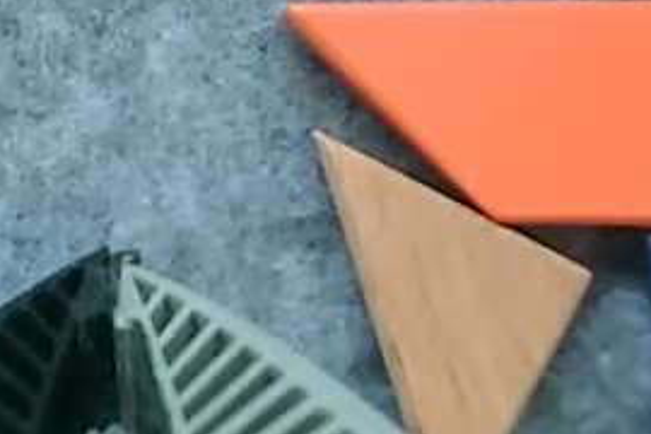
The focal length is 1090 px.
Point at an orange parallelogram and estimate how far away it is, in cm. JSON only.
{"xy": [565, 112], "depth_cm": 12.0}
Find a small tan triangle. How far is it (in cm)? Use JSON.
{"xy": [473, 305], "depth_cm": 12.0}
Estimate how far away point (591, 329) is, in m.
0.125
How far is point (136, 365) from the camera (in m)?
0.112
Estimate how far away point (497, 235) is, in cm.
12.1
